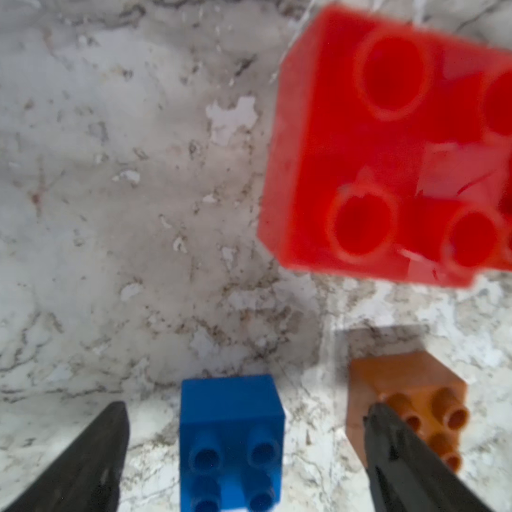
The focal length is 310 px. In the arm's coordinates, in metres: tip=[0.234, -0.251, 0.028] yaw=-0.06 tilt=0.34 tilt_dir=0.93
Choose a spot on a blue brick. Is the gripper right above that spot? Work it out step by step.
Blue brick: pixel (230, 436)
Where the gripper would land: (244, 415)
Offset right in the image ≈ -0.006 m
Offset up in the image ≈ -0.002 m
Image right, in the arm's axes = (cos(yaw), sin(yaw)) = (cos(-0.06), sin(-0.06)) = (0.998, -0.060)
Image up, in the arm's axes = (-sin(yaw), cos(yaw)) = (0.060, 0.998)
Move = offset right × image right + offset up × image up = -0.006 × (0.998, -0.060) + (-0.002) × (0.060, 0.998) = (-0.006, -0.002) m
Target = tip + move = (0.234, -0.251) + (-0.006, -0.002) = (0.228, -0.253) m
Length of the move = √((-0.006)² + (-0.002)²) = 0.006 m
Lined up (within 0.02 m)? 0.006 < 0.02, so yes
